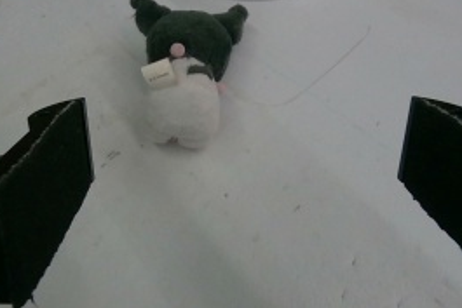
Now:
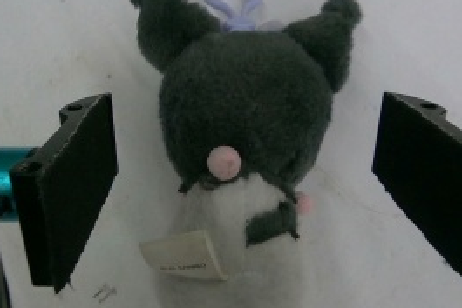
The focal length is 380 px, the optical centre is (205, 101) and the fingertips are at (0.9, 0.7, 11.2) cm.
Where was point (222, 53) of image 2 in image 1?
[176, 14]
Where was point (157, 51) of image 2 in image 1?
[145, 24]
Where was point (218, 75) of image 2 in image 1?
[174, 19]
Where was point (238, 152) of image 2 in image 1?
[184, 47]
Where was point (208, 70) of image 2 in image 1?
[170, 18]
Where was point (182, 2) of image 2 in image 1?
[157, 5]
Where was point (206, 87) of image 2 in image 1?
[169, 24]
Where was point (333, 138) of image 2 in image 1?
[241, 75]
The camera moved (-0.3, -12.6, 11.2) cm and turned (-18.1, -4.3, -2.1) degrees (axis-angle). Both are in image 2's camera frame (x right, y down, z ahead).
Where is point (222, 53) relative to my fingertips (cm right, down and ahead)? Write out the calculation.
Same point in image 1: (176, 14)
Lens distortion: small
Without the rotation = (176, 14) rotated by (18.1, 4.3, 2.1) degrees = (209, -127)
Shift in y = -127 - 53 = -180 px
Pixels from centre = -127 - 101 = -228 px
Depth = (focal length * move down - pixels from centre * move ahead) / shift = (380 * (-12.6) - (-228) * 11.2) / (-180) = (-4788 - (-2553.6)) / (-180) = -2234.4 / (-180) = 12.4 cm
Right of the camera = (x - centre x) * depth / focal length = (222 - 205) * 12.4 / 380 = 0.6 cm
Down from the camera = (y - centre y) * depth / focal length = (53 - 101) * 12.4 / 380 = -1.6 cm
From the fingertips = (right, down, depth) - fingertips = (0.6, -1.6, 12.4) - (0.9, 0.7, 11.2) = (-0.3, -2.3, 1.2) cm
Between the fingers? no
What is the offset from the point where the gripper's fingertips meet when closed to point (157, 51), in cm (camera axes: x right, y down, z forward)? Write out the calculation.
Same point in image 1: (145, 24)
Lens distortion: small
Without the rotation = (145, 24) rotated by (18.1, 4.3, 2.1) degrees = (174, -115)
Shift in y = -115 - 51 = -166 px
Pixels from centre = -115 - 101 = -216 px
Depth = (focal length * move down - pixels from centre * move ahead) / shift = (380 * (-12.6) - (-216) * 11.2) / (-166) = (-4788 - (-2419.2)) / (-166) = -2368.8 / (-166) = 14.3 cm
Right of the camera = (x - centre x) * depth / focal length = (157 - 205) * 14.3 / 380 = -1.8 cm
Down from the camera = (y - centre y) * depth / focal length = (51 - 101) * 14.3 / 380 = -1.9 cm
From the fingertips = (right, down, depth) - fingertips = (-1.8, -1.9, 14.3) - (0.9, 0.7, 11.2) = (-2.7, -2.6, 3.1) cm
Between the fingers? no
